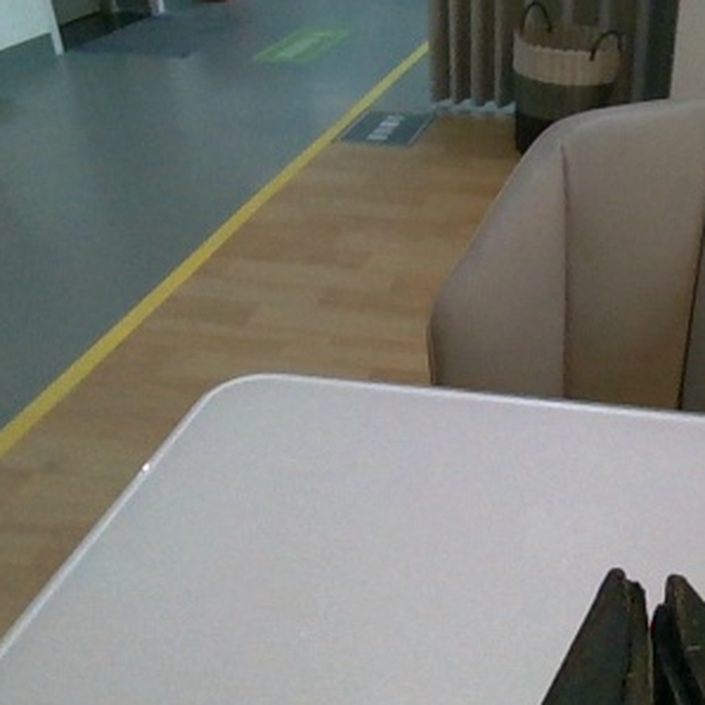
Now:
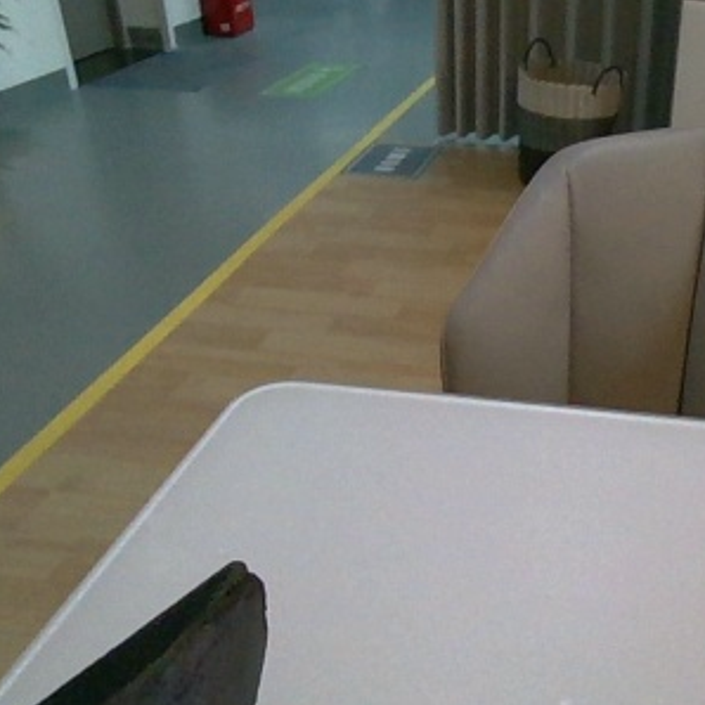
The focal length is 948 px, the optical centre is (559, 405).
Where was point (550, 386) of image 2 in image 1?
[544, 373]
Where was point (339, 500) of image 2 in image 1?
[316, 504]
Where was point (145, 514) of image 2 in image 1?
[107, 521]
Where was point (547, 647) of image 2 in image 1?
[539, 671]
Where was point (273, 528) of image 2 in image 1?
[244, 536]
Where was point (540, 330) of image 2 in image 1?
[533, 315]
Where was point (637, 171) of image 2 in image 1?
[637, 146]
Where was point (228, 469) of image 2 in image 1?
[198, 470]
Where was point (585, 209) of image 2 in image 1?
[581, 186]
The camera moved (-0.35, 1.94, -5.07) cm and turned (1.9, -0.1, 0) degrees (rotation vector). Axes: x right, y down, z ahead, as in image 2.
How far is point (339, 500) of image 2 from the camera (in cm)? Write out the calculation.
Same point in image 1: (316, 504)
Lens distortion: small
Without the rotation = (316, 504) rotated by (-1.9, 0.1, 0) degrees = (317, 536)
Shift in y = 536 - 500 = 36 px
Pixels from centre = 536 - 405 = 131 px
Depth = (focal length · move down - pixels from centre · move ahead) / shift = (948 · 1.94 - 131 · (-5.07)) / 36 = (1839.12 - (-664.17)) / 36 = 2503.29 / 36 = 69.5 cm
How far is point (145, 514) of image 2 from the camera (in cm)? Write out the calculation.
Same point in image 1: (107, 521)
Lens distortion: small
Without the rotation = (107, 521) rotated by (-1.9, 0.1, 0) degrees = (107, 553)
Shift in y = 553 - 514 = 39 px
Pixels from centre = 553 - 405 = 148 px
Depth = (focal length · move down - pixels from centre · move ahead) / shift = (948 · 1.94 - 148 · (-5.07)) / 39 = (1839.12 - (-750.36)) / 39 = 2589.48 / 39 = 66.4 cm
